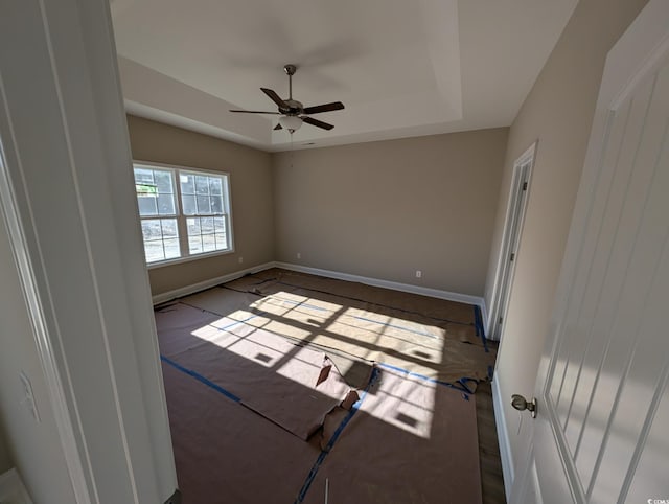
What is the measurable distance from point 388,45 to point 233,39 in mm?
1387

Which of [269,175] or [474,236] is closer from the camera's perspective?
[474,236]

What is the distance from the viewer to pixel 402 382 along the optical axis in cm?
242

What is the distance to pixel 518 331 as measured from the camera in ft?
6.00

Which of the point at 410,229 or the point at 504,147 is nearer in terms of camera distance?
the point at 504,147

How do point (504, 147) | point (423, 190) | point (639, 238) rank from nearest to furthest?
point (639, 238) < point (504, 147) < point (423, 190)

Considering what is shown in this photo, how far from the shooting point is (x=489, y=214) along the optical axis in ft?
12.5

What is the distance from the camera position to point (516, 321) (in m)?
1.92

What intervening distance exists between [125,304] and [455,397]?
2557 mm

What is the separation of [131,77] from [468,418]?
4.58 meters

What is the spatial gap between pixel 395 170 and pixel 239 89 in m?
2.55

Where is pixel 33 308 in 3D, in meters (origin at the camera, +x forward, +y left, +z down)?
(0.41, 0.47, 0.09)

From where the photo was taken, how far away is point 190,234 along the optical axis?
14.3 feet

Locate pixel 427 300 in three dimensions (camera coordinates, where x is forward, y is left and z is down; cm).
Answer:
(425, -151, 79)

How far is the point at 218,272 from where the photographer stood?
4.87m

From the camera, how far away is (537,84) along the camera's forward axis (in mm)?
2037

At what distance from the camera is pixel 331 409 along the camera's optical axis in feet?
6.86

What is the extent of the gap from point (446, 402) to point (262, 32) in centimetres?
350

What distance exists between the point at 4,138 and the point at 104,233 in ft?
0.49

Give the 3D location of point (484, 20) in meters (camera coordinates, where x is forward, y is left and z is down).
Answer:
(1.49, -0.85, -1.32)

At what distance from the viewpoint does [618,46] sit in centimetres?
70

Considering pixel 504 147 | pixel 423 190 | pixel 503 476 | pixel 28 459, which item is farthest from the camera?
pixel 423 190

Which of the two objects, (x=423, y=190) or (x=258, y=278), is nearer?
(x=423, y=190)
